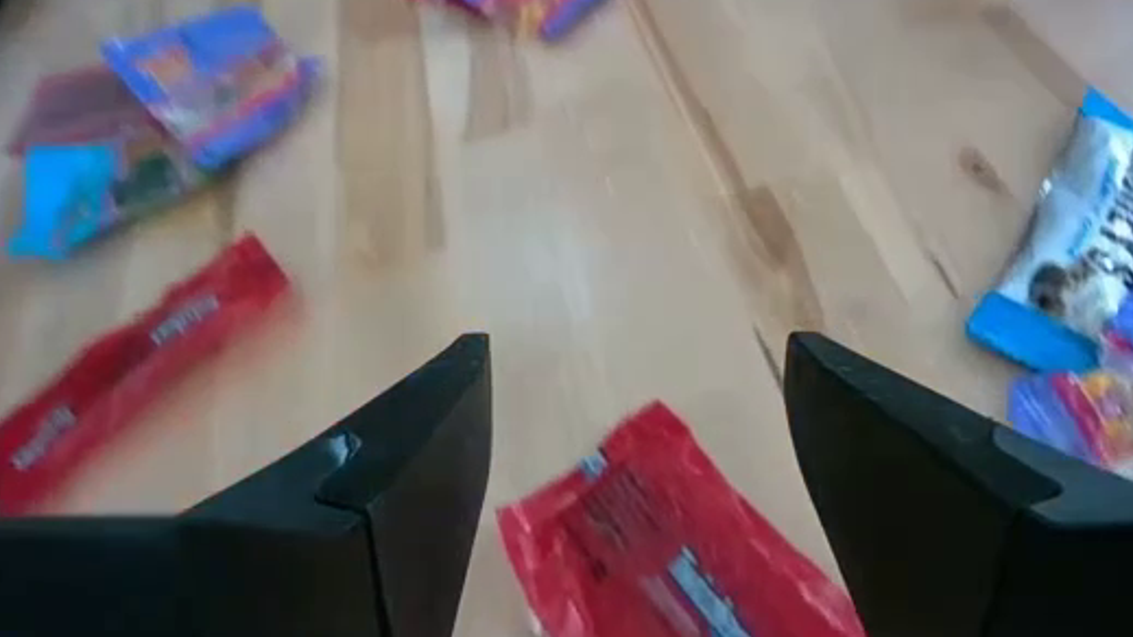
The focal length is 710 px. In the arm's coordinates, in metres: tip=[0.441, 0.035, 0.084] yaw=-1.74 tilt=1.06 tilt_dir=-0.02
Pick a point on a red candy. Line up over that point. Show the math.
Red candy: pixel (660, 539)
Where the gripper would land: (722, 532)
Error right in the picture ~ -0.015 m
Error up in the picture ~ -0.001 m
Picture right, in the arm's axes = (cos(yaw), sin(yaw)) = (cos(-1.74), sin(-1.74)) = (-0.168, -0.986)
Picture up, in the arm's axes = (-sin(yaw), cos(yaw)) = (0.986, -0.168)
Move = error right * picture right + error up * picture up = -0.015 * (-0.168, -0.986) + (-0.001) * (0.986, -0.168) = (0.002, 0.015) m
Goal = tip + move = (0.441, 0.035) + (0.002, 0.015) = (0.443, 0.050) m
Distance to move = sqrt(0.002**2 + 0.015**2) = 0.015 m
Lined up before the move (within 0.02 m)? 0.015 < 0.02, so yes
